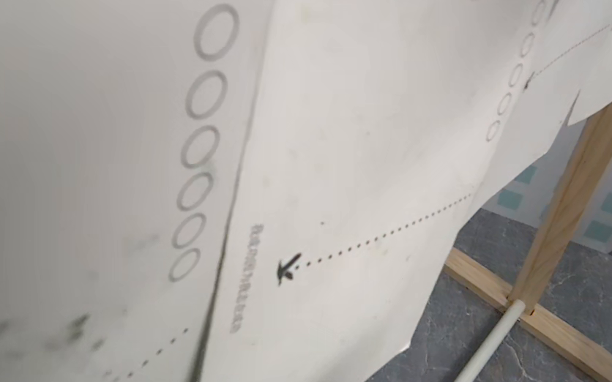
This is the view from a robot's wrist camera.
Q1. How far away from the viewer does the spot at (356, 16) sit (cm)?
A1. Approximately 8.5cm.

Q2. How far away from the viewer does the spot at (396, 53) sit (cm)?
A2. Approximately 10.0cm.

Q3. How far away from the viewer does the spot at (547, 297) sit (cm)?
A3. Approximately 55.9cm.

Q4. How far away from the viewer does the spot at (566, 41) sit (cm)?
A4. Approximately 18.8cm.

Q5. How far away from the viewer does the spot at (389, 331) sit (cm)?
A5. Approximately 18.9cm.

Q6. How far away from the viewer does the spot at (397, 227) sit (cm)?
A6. Approximately 14.8cm.

